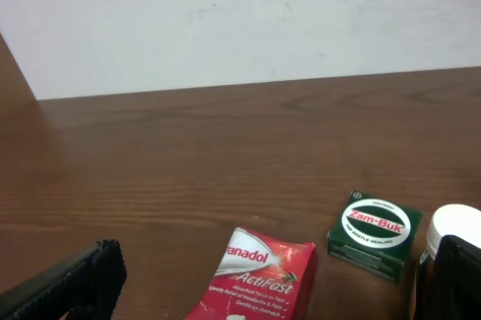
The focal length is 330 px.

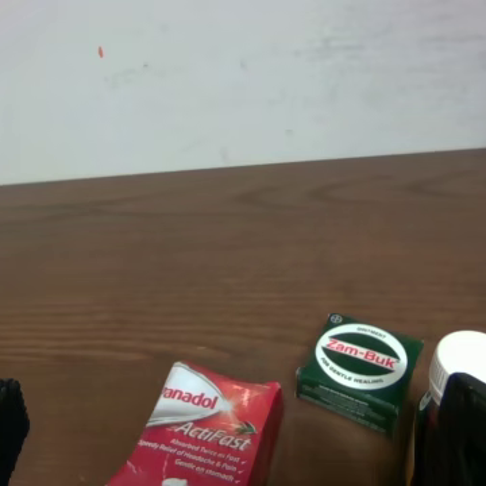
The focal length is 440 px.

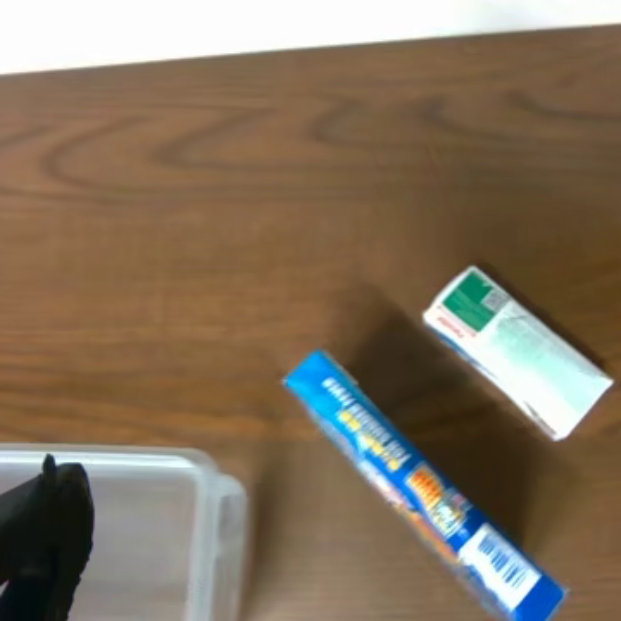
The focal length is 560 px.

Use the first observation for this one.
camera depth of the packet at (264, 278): 23 centimeters.
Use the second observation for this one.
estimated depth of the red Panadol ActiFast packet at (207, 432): 23 centimeters.
